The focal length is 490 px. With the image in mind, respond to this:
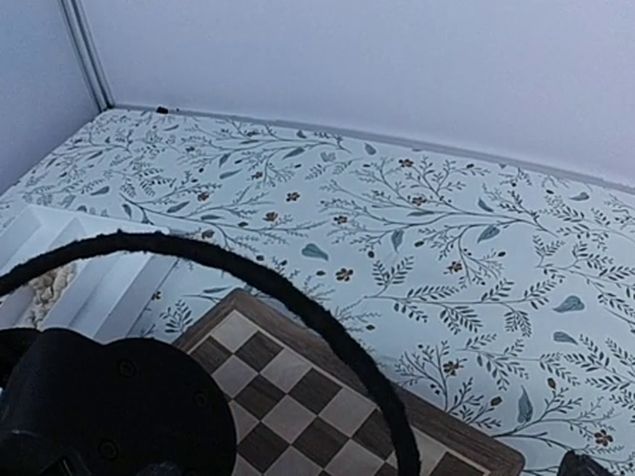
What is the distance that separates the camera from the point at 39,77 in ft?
2.512

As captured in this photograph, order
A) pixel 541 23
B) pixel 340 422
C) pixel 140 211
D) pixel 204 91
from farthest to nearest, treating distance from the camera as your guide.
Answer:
pixel 204 91 → pixel 140 211 → pixel 541 23 → pixel 340 422

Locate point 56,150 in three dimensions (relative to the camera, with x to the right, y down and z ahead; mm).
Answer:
(-469, -155, 777)

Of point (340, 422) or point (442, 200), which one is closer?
point (340, 422)

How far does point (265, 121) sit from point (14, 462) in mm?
641

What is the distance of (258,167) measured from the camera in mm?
627

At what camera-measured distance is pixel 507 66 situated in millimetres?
512

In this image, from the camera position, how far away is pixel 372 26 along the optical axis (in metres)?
0.561

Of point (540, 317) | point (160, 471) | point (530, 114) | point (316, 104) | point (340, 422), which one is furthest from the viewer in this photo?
point (316, 104)

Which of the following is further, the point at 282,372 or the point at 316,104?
the point at 316,104

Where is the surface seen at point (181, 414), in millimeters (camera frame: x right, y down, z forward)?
(-43, 54, 142)

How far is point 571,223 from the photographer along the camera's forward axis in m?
0.474

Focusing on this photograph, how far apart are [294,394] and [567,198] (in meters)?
0.374

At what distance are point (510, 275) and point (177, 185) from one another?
0.428 metres

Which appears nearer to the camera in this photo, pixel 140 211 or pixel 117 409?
pixel 117 409

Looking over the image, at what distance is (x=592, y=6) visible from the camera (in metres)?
0.416

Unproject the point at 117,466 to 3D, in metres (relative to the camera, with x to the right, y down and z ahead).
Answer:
(-0.057, 0.063, 0.119)

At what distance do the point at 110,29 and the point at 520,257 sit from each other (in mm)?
767

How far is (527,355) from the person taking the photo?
37.0 cm

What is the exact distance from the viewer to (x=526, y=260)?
447 millimetres

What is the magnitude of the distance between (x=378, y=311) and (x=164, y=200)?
1.067ft

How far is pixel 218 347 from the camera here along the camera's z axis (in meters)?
0.395

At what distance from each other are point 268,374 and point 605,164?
0.470 metres
